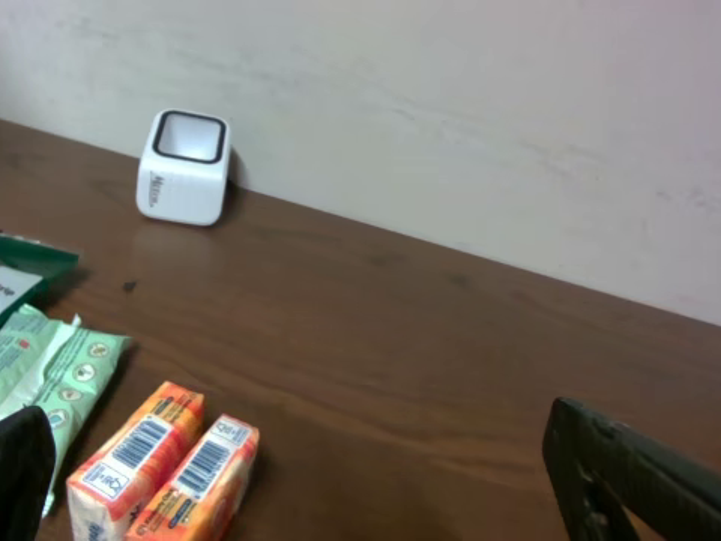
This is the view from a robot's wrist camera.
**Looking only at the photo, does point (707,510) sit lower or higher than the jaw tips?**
lower

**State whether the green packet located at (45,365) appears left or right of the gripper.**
left

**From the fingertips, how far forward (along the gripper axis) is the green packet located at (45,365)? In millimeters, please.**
162

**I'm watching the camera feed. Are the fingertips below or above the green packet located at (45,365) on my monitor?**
below

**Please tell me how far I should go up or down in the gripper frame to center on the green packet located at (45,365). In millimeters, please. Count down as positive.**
99

